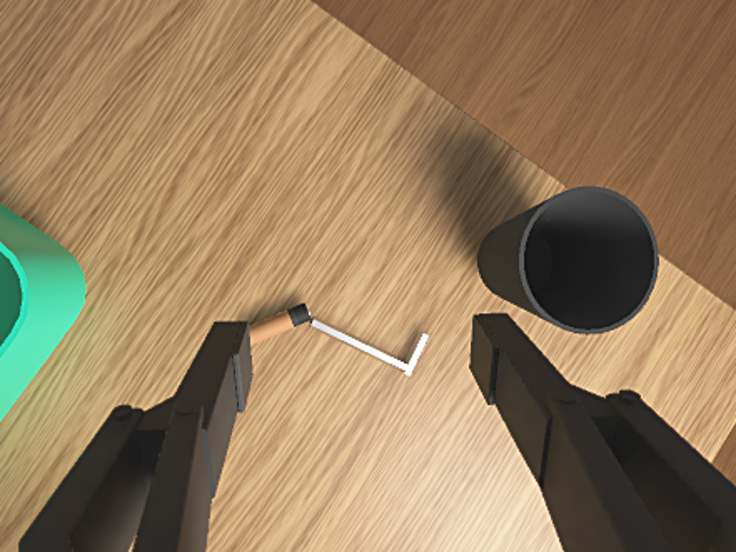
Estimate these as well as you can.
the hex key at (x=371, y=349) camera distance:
40 centimetres
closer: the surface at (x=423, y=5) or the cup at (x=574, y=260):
The cup at (x=574, y=260)
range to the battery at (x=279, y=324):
38 centimetres
